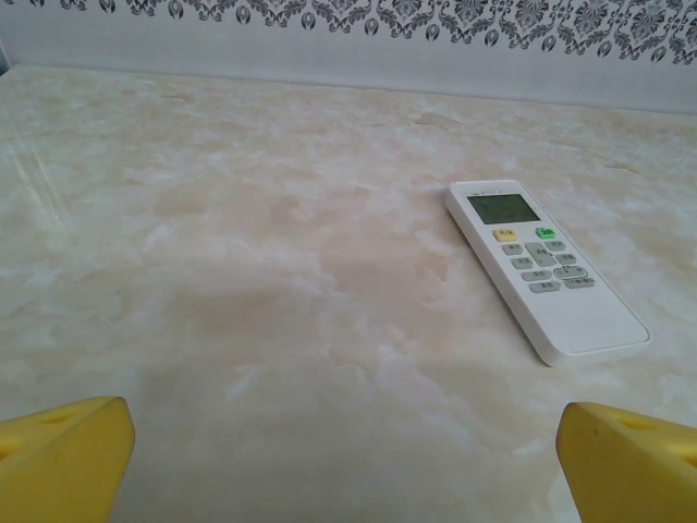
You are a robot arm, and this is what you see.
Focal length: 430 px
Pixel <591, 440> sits 8.2 centimetres from the camera.
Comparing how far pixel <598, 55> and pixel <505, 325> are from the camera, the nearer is pixel <505, 325>.
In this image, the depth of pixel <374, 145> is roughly 33.2 centimetres.
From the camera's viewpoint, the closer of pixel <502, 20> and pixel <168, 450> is pixel <168, 450>.
